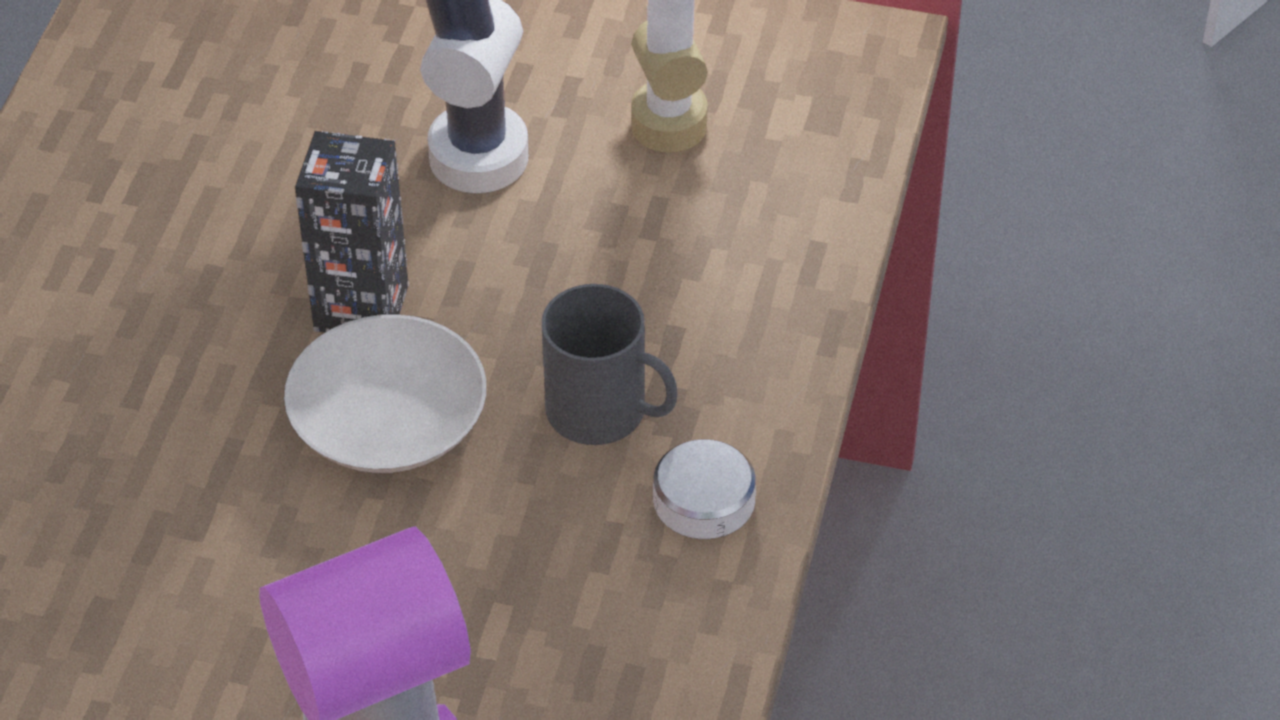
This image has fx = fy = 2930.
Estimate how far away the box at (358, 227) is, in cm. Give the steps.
True size ≈ 9.1 cm
Edges: (301, 233), (402, 223)
Size in pixels = sqrt((402 - 301)^2 + (233 - 223)^2) = 101 px
Depth = focal length * true size / size in pixels = 2930 * 9.1 / 101 = 264.0 cm
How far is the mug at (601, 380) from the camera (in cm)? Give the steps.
True size ≈ 13.5 cm
Edges: (560, 293), (628, 434)
Size in pixels = sqrt((628 - 560)^2 + (434 - 293)^2) = 157 px
Depth = focal length * true size / size in pixels = 2930 * 13.5 / 157 = 251.9 cm
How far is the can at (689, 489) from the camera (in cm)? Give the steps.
True size ≈ 8.4 cm
Edges: (653, 489), (755, 489)
Size in pixels = 755 - 653 = 102 px
Depth = focal length * true size / size in pixels = 2930 * 8.4 / 102 = 241.3 cm
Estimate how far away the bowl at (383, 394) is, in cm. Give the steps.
True size ≈ 17.0 cm
Edges: (285, 394), (485, 394)
Size in pixels = 485 - 285 = 200 px
Depth = focal length * true size / size in pixels = 2930 * 17.0 / 200 = 249.1 cm
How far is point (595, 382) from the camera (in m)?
2.428
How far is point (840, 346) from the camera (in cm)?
256.2
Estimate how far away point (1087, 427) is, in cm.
341.1
